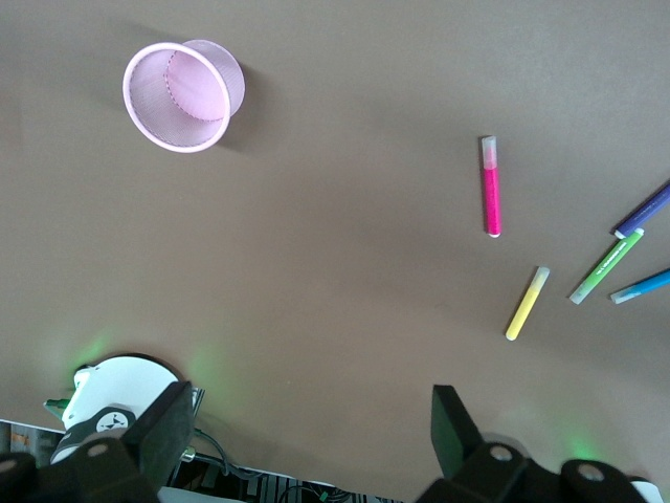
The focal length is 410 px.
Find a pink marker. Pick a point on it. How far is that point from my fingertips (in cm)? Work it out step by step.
Where the fingertips would meet: at (312, 409), depth ~ 16.4 cm
Pink marker: at (489, 188), depth ~ 49.2 cm
Forward = object depth - fingertip depth = 49.2 - 16.4 = 32.8 cm
Right of the fingertips ~ 19.5 cm
Down from the fingertips ~ -14.5 cm
Straight-line distance = sqrt(forward**2 + right**2 + down**2) = sqrt(32.8**2 + 19.5**2 + (-14.5)**2) = 40.8 cm
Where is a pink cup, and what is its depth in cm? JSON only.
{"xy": [180, 96], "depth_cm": 43.0}
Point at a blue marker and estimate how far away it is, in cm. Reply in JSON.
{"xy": [641, 286], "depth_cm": 58.2}
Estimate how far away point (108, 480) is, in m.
0.090
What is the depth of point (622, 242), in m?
0.541
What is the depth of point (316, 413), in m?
0.716
